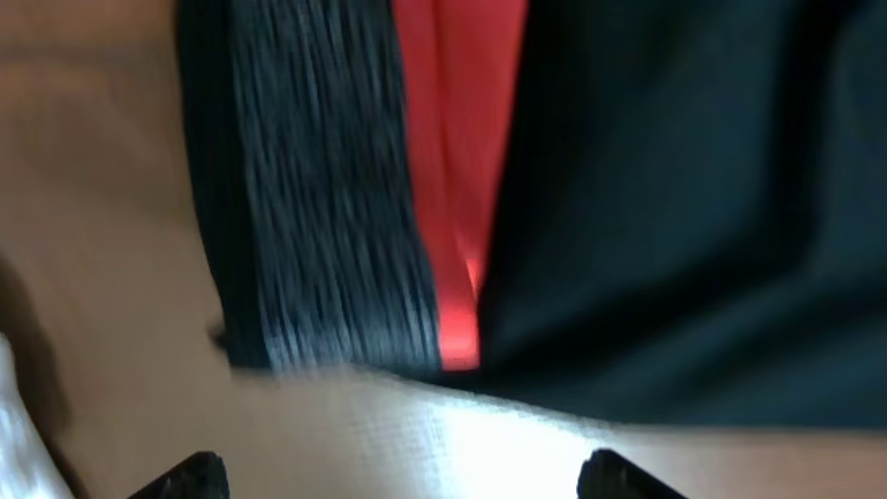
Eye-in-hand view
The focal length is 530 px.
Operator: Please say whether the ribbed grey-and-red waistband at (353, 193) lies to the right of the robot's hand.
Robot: Nope
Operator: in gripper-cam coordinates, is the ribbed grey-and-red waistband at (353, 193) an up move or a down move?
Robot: up
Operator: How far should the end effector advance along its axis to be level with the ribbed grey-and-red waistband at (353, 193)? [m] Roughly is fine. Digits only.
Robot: 0.05
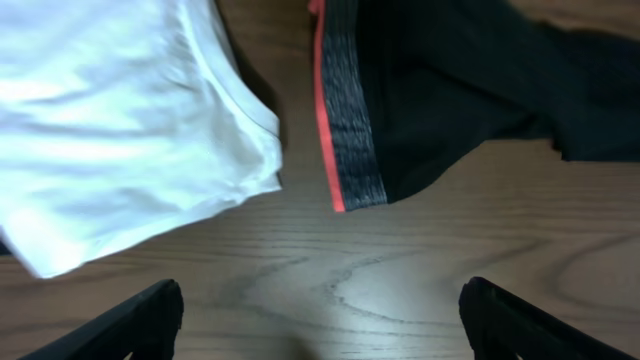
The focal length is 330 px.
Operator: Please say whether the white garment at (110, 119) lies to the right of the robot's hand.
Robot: Nope
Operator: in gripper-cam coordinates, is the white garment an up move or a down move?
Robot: up
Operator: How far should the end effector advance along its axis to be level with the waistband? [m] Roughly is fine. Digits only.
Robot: 0.19
